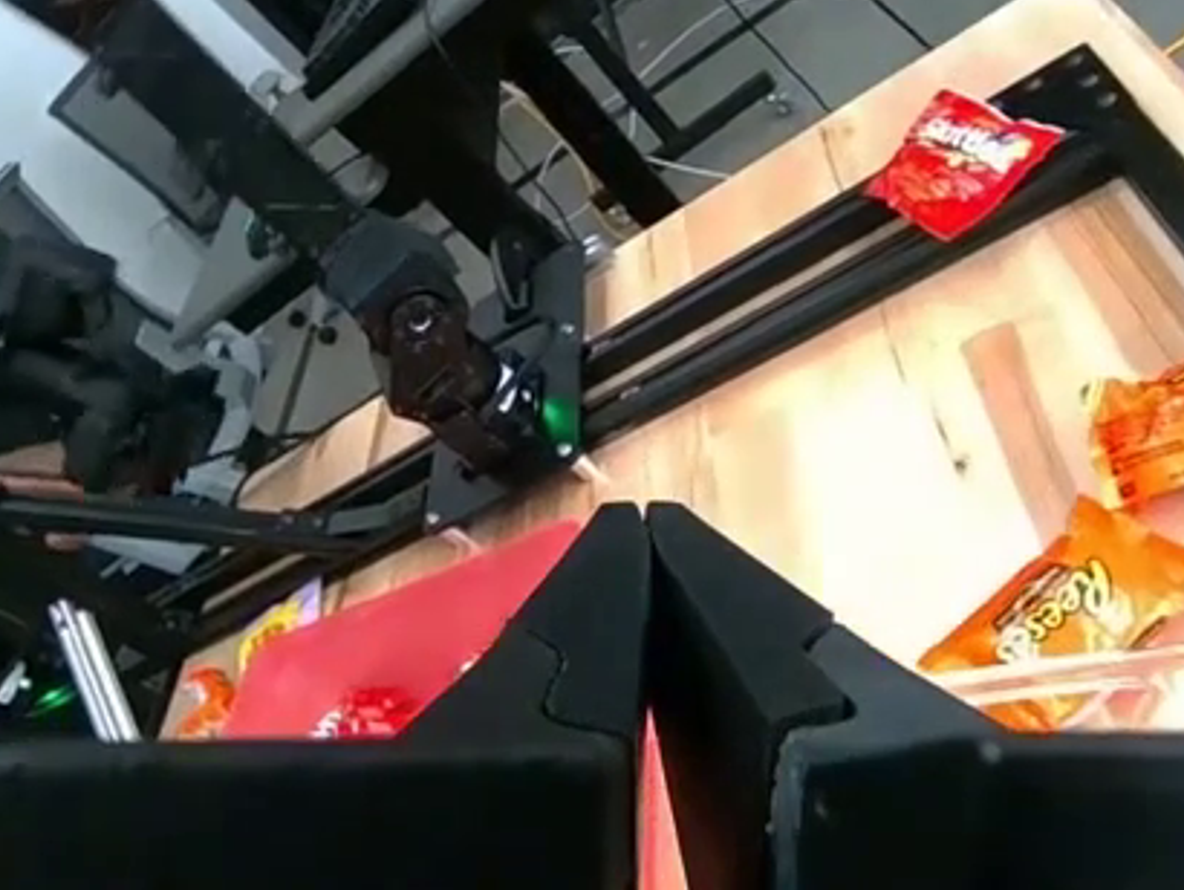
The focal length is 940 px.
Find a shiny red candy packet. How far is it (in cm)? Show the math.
Pixel: (971, 151)
Endpoints: (919, 226), (1000, 113)
Span in the image = √((1000 - 919)² + (226 - 113)²) = 139 px
True span ≈ 7.2 cm
Distance = focal length · true span / span in the image = 940 · 7.2 / 139 = 48.7 cm
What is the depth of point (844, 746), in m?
0.055
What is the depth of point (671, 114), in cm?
256.5
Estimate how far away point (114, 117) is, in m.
3.043
